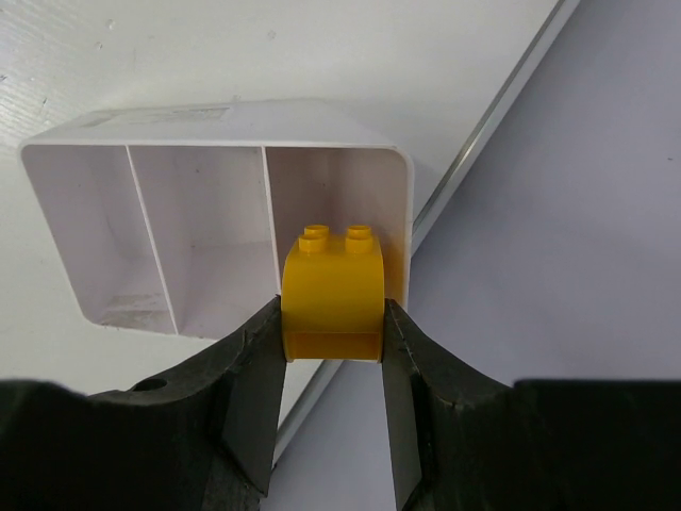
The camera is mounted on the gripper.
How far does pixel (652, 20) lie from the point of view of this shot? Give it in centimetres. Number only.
23.3
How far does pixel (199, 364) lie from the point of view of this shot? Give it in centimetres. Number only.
8.7
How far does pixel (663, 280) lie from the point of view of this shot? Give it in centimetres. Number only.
18.3
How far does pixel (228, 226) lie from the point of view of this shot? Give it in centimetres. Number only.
27.5
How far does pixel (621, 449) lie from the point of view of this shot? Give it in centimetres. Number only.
3.0
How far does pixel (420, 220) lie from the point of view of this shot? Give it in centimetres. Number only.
32.1
